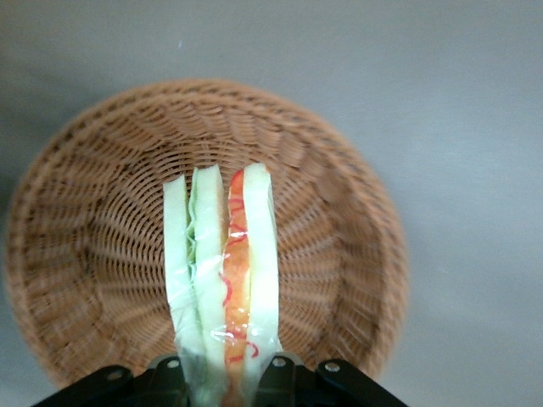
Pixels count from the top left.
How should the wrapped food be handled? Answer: Grip it gently so the soft bread and filling don't get squashed.
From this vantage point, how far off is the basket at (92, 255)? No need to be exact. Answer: That's 279 millimeters.
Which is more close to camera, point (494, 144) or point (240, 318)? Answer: It looks like point (240, 318) is nearer.
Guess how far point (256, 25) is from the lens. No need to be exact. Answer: About 248 millimeters from the camera.
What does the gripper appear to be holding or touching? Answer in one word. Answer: Sandwich
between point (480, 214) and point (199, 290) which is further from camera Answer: I'd go with point (480, 214).
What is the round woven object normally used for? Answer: Holding or carrying items
